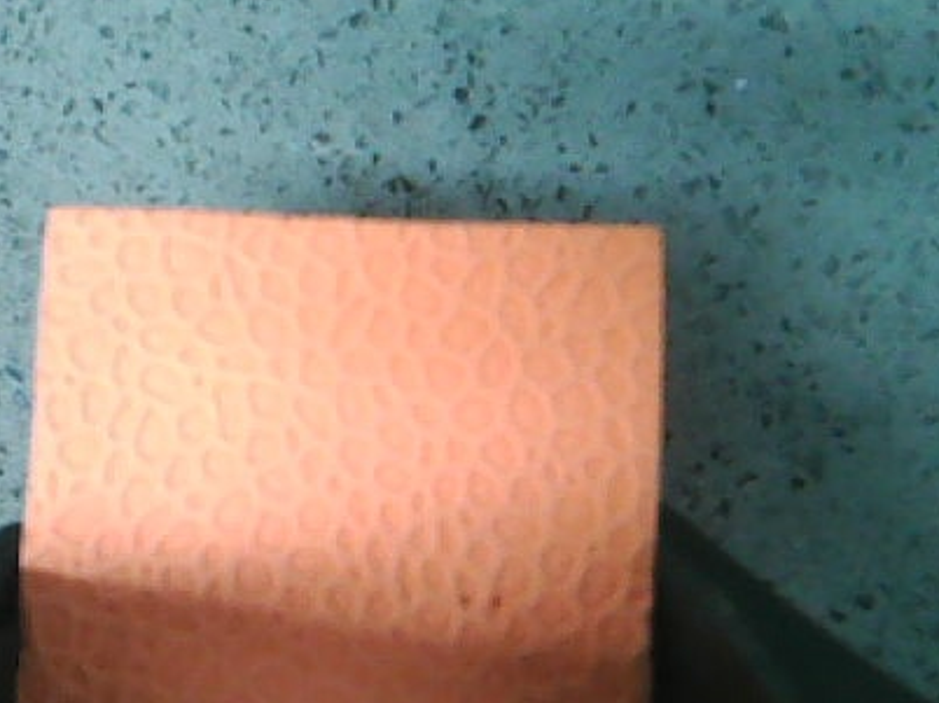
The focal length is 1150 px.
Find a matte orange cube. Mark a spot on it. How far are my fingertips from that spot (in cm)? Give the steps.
Where the fingertips would meet: pixel (339, 599), depth ≈ 11.7 cm
Matte orange cube: pixel (346, 472), depth ≈ 10.7 cm
Ahead = object depth - fingertip depth = 10.7 - 11.7 = -1.0 cm
Right of the fingertips ≈ 0.0 cm
Down from the fingertips ≈ -1.4 cm
Total distance = sqrt(ahead^2 + right^2 + down^2) = sqrt((-1.0)^2 + 0.0^2 + (-1.4)^2) = 1.7 cm
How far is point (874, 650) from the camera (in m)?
0.153
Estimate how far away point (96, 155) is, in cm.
18.4
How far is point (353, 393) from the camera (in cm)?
10.8
